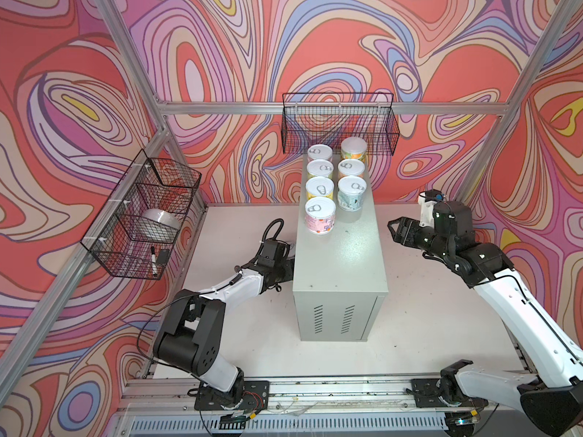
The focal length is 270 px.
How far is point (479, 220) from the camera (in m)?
1.133
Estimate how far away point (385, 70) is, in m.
0.864
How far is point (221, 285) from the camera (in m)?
0.553
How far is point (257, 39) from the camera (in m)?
0.796
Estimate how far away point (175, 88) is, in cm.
87.9
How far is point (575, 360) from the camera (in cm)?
39.7
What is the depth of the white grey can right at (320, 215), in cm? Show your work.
True size ≈ 9.6 cm
Endpoints: (320, 196), (320, 234)
Apparent size = 234 − 196 = 38 px
Depth = focal length × true size / apparent size = 270 × 9.6 / 38 = 68.2 cm
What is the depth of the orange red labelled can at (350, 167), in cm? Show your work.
True size ≈ 7.6 cm
Endpoints: (337, 167), (364, 167)
Apparent size = 364 − 337 = 27 px
Depth = focal length × true size / apparent size = 270 × 7.6 / 27 = 76.0 cm
